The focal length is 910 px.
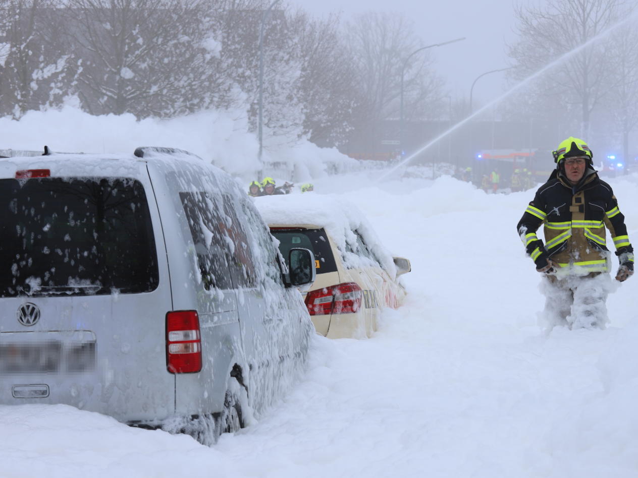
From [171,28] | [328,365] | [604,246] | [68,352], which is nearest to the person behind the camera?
[68,352]

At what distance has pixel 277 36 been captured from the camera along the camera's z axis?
4873cm

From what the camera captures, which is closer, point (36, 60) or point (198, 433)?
point (198, 433)

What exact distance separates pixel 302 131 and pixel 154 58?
20.8 m

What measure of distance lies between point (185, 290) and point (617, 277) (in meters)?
4.54

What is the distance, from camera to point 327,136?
63.9 metres

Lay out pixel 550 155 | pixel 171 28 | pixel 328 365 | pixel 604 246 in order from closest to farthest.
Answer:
pixel 328 365
pixel 604 246
pixel 171 28
pixel 550 155

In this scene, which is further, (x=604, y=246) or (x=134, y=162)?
(x=604, y=246)

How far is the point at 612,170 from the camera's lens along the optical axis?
2670 inches

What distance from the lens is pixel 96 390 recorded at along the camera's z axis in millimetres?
3810

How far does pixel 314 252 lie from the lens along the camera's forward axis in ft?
24.1

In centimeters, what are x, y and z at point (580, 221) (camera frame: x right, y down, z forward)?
(217, -14, 744)

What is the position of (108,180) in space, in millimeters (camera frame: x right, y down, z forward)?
(-892, -249, 3877)

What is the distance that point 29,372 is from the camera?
3.79 meters

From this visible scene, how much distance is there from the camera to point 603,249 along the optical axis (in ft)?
24.2

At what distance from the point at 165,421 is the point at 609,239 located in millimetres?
16690

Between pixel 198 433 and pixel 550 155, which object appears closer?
pixel 198 433

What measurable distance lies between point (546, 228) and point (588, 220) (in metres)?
0.36

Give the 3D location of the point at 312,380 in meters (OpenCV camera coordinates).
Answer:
(-0.04, 0.87, 5.55)

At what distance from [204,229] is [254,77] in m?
41.9

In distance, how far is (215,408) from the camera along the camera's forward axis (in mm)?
4054

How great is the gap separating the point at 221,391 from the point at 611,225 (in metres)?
4.60

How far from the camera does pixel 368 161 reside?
7134 centimetres
